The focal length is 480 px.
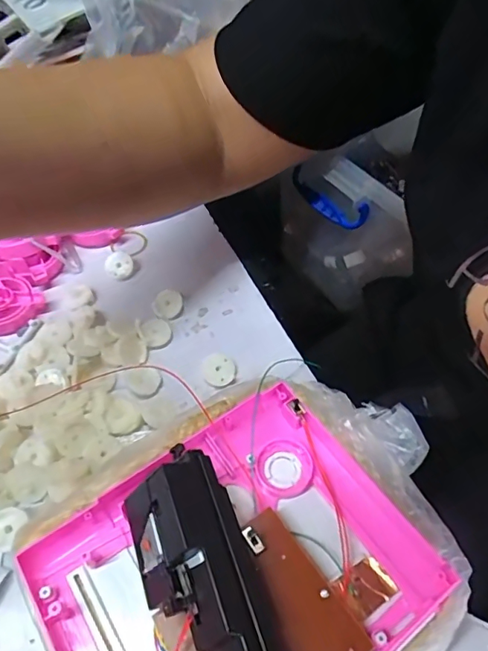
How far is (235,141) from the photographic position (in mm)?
291

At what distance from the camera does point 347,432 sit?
27.0 centimetres

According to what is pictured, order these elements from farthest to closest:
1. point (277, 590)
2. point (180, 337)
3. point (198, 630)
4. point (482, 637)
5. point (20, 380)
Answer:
point (180, 337), point (20, 380), point (482, 637), point (277, 590), point (198, 630)

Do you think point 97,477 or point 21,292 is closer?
point 97,477

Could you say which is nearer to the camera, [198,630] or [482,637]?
[198,630]

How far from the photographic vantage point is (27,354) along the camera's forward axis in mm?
334

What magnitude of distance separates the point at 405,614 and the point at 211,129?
0.270m

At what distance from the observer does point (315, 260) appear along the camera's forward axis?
2.776 ft

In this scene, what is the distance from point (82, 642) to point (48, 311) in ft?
0.749

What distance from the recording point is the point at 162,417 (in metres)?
0.311

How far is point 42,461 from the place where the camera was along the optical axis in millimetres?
283

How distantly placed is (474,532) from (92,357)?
34.8 centimetres

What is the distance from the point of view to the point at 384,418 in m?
0.281

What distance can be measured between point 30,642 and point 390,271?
2.181ft

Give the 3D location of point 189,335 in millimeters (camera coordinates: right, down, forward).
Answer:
(-41, 7, 358)

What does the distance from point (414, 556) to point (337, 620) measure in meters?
0.050

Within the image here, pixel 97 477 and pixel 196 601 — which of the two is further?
pixel 97 477

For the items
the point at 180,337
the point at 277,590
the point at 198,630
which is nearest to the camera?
the point at 198,630

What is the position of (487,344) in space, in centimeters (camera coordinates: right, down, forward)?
(11.9, 0.9, 23.4)

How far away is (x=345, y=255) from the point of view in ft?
2.597

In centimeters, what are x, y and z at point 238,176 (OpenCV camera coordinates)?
(-0.4, -9.8, 31.5)

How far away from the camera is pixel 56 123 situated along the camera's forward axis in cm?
21.5

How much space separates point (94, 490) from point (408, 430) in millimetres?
176
